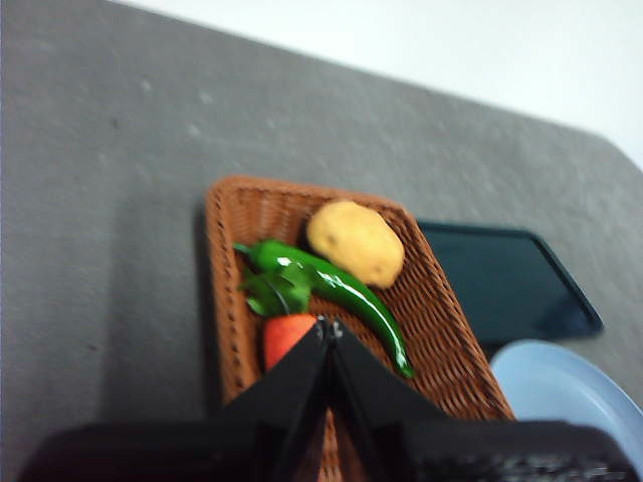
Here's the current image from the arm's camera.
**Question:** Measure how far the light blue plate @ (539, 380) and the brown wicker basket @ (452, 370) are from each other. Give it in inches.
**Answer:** 5.5 in

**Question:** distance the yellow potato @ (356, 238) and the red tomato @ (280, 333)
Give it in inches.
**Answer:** 4.2 in

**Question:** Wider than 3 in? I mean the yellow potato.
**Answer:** no

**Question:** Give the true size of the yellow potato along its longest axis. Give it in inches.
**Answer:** 3.4 in

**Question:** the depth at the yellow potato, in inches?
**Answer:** 14.6 in

